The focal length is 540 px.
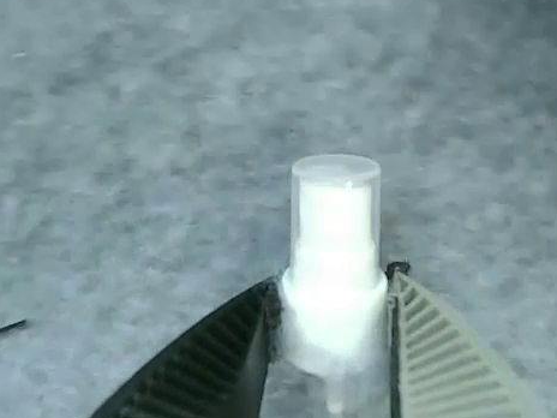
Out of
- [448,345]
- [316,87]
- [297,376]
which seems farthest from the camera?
[297,376]

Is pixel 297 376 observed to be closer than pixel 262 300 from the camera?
No

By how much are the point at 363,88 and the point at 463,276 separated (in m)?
0.05

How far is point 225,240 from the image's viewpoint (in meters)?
0.14

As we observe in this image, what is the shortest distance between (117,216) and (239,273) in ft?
0.11

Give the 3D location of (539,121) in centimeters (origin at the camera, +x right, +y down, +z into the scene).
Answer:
(5.7, -1.9, 11.6)

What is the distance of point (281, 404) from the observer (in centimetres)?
14.5

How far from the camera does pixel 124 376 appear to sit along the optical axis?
0.493ft

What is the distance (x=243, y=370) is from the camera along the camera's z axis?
0.335ft

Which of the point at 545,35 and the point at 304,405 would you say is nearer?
the point at 545,35

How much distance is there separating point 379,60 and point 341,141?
1.9 cm

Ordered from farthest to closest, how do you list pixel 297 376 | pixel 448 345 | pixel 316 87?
1. pixel 297 376
2. pixel 316 87
3. pixel 448 345

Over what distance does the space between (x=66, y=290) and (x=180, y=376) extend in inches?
2.42

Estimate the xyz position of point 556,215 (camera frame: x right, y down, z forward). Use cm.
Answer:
(6.3, 0.2, 12.1)

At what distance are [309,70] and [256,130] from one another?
1.8 centimetres

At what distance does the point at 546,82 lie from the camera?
0.372 ft

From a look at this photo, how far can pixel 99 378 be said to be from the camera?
0.15 meters

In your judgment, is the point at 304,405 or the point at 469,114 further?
the point at 304,405

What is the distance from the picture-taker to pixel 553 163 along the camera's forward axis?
0.12 metres

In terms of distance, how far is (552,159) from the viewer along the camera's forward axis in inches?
4.63

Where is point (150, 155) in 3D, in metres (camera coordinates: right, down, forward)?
(-0.031, -0.013, 0.132)

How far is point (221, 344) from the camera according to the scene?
10.8 centimetres
